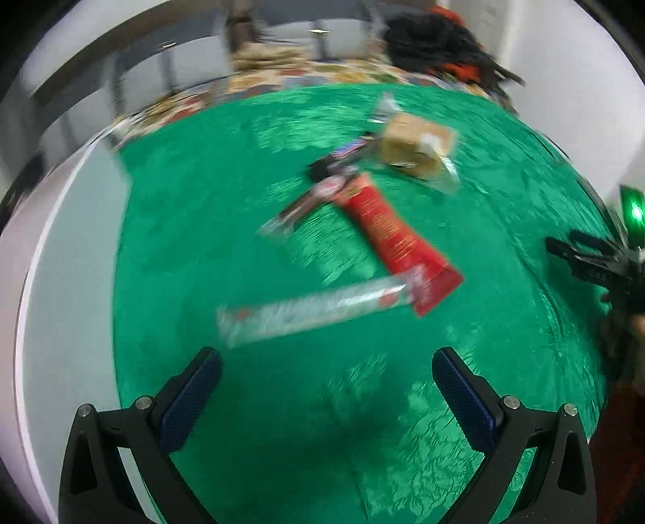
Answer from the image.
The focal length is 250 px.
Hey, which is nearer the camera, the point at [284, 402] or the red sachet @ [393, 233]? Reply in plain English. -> I'd say the point at [284, 402].
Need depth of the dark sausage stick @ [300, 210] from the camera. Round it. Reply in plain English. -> Close to 21 cm.
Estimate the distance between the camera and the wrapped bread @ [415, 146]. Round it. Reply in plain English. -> Maybe 22 cm.
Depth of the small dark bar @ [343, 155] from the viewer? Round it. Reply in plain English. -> 25 cm.
